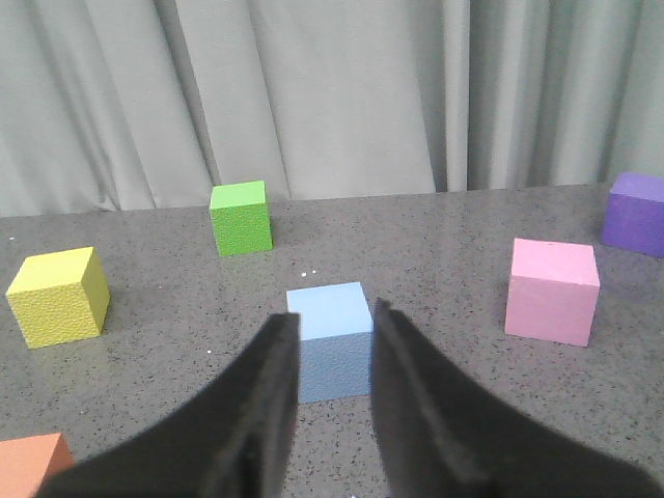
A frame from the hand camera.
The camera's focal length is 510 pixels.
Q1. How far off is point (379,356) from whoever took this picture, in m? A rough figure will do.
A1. The depth is 0.11 meters.

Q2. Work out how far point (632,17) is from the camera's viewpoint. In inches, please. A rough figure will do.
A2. Close to 24 inches.

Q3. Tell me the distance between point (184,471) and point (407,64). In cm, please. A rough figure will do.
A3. roughly 60 centimeters

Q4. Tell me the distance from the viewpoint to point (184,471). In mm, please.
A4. I'd say 58 millimeters.

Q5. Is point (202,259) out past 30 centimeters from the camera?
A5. yes

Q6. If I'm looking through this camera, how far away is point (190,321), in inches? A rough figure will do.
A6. Depth: 19 inches.

